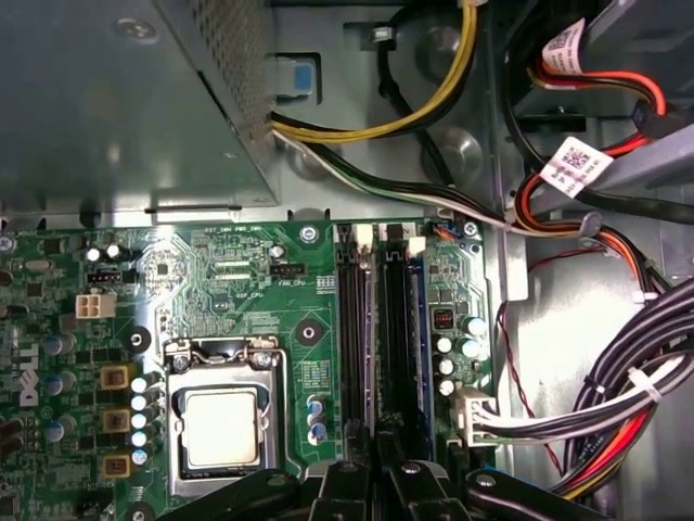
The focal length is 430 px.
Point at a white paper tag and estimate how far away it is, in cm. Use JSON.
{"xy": [577, 163], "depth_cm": 12.2}
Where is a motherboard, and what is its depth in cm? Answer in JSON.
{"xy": [179, 360], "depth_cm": 18.5}
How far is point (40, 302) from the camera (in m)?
0.187
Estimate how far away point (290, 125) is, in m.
0.180
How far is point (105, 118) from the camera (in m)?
0.096
